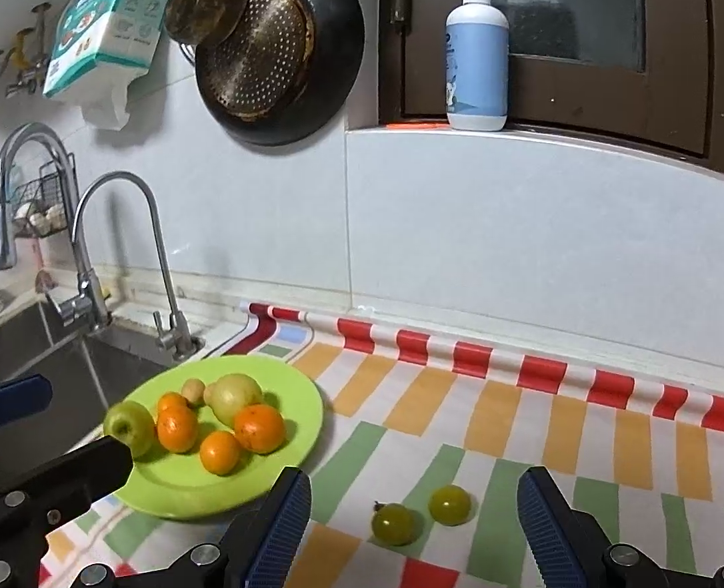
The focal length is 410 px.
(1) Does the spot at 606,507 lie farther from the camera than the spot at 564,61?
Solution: no
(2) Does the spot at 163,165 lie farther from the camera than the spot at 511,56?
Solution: yes
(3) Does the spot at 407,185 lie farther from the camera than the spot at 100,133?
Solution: no
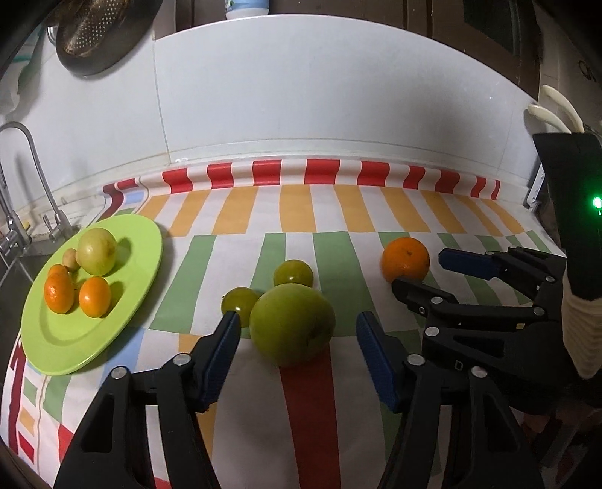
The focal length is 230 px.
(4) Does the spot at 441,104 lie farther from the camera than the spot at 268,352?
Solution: yes
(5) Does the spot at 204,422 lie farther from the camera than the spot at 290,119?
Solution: no
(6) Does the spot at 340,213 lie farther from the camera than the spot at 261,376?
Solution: yes
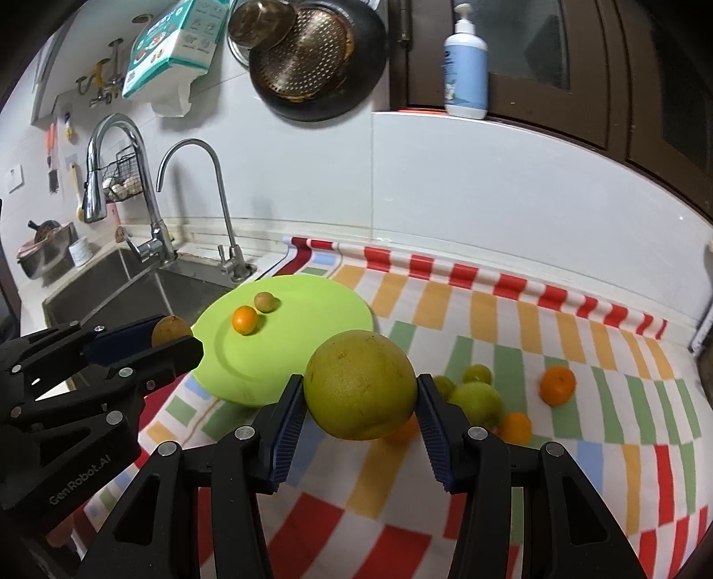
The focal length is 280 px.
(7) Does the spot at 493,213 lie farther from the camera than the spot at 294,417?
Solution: yes
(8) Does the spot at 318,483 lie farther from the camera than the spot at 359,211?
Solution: no
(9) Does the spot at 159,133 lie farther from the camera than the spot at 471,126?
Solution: yes
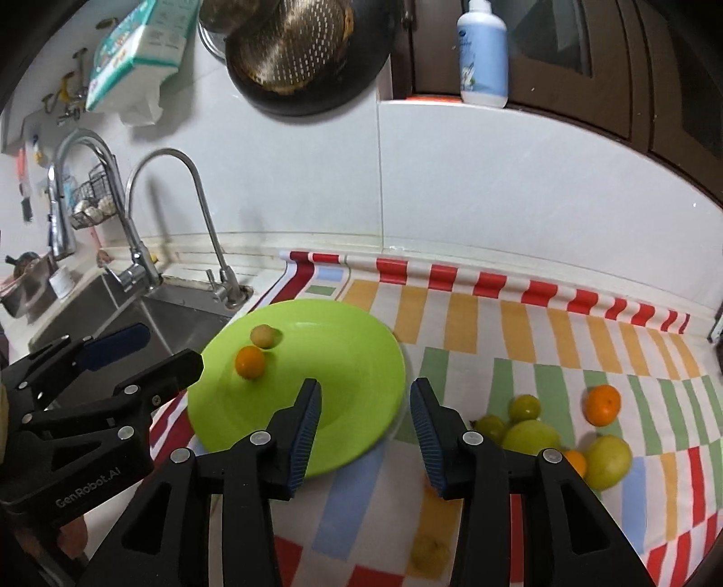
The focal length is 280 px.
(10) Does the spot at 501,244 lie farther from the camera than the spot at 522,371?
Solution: yes
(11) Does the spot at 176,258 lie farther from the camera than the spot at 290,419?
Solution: yes
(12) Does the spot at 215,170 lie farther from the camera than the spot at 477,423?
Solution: yes
